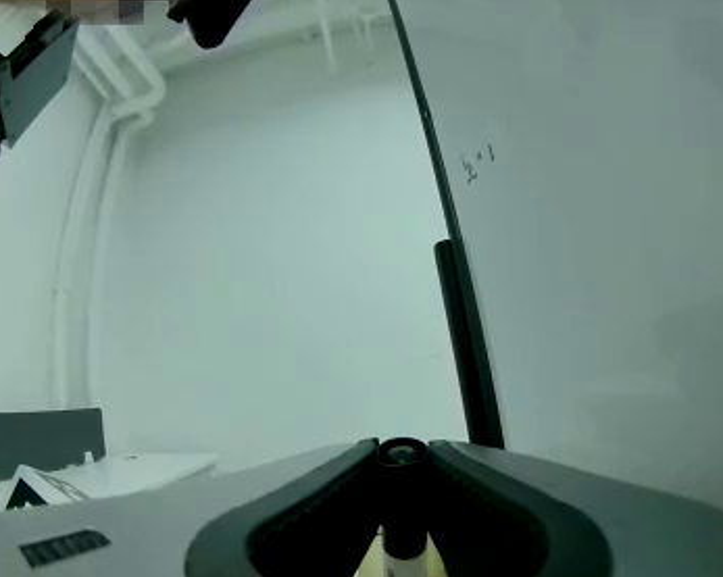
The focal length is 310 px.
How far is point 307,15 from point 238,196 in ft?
4.433

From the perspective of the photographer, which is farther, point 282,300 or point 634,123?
point 282,300

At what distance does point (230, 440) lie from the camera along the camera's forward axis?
4.792 feet

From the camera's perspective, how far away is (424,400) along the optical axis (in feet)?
4.679

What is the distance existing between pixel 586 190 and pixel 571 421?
97 mm

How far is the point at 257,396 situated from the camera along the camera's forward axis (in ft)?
4.887

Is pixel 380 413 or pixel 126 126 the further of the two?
pixel 126 126

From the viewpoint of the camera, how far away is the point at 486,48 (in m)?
0.134

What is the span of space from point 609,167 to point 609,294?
42 mm

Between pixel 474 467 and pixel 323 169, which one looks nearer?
pixel 474 467

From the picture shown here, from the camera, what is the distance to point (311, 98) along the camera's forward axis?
1.826 metres

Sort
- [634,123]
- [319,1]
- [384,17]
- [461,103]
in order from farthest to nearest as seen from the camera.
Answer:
[384,17] → [319,1] → [461,103] → [634,123]

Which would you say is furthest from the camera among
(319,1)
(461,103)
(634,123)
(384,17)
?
(384,17)

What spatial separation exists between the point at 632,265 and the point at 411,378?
4.755ft

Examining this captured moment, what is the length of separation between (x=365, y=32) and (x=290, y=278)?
5.553ft

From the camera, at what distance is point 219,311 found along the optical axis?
158.8cm

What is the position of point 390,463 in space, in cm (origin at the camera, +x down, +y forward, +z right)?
(5.9, 9.8, 0.9)

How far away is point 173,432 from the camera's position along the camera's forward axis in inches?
58.52

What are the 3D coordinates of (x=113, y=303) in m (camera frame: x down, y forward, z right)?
(0.091, 1.616, -1.443)

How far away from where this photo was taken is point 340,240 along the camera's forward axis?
160.6cm

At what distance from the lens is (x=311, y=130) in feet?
5.807

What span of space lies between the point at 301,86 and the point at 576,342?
7.433 ft

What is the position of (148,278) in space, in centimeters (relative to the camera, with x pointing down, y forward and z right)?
(-5.4, 166.5, -122.3)
